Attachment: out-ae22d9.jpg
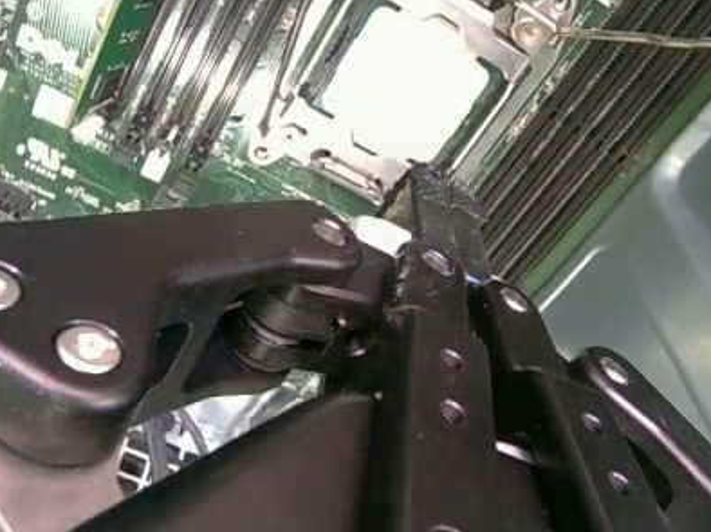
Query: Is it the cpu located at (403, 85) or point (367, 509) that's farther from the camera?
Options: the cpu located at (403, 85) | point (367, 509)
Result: the cpu located at (403, 85)
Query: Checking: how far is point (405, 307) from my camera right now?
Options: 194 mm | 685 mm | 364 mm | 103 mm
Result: 103 mm
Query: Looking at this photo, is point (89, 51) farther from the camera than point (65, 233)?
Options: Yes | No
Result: Yes
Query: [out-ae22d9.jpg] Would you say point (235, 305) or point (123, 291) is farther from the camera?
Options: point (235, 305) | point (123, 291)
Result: point (235, 305)
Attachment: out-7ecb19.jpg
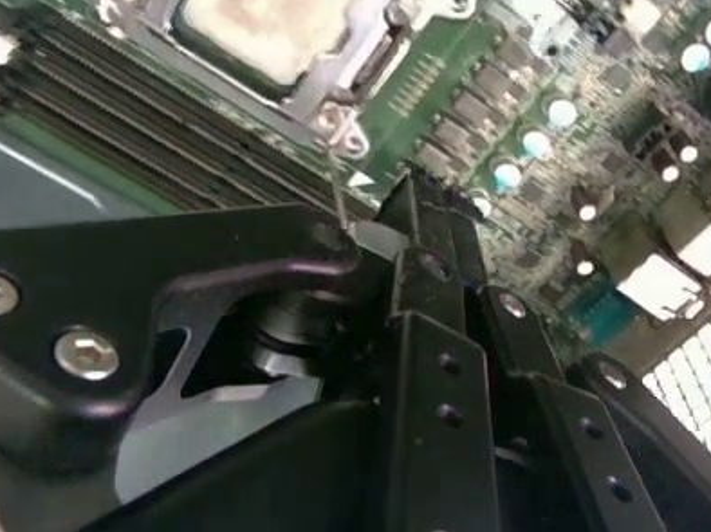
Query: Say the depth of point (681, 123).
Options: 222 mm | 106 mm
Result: 222 mm
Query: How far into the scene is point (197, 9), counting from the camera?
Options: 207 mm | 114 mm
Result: 207 mm
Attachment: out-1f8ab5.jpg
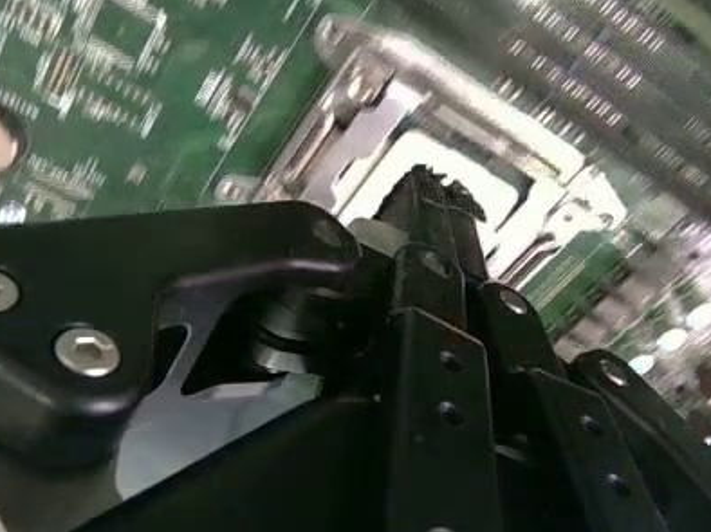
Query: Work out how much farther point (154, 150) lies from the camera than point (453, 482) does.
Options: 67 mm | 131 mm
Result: 131 mm
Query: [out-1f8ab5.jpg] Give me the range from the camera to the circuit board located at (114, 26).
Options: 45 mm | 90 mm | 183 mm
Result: 183 mm
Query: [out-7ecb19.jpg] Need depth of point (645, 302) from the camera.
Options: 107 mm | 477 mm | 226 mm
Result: 226 mm
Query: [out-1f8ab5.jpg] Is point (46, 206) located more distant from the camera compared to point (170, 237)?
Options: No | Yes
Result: Yes
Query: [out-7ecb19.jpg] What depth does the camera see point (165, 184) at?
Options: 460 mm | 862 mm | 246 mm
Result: 246 mm
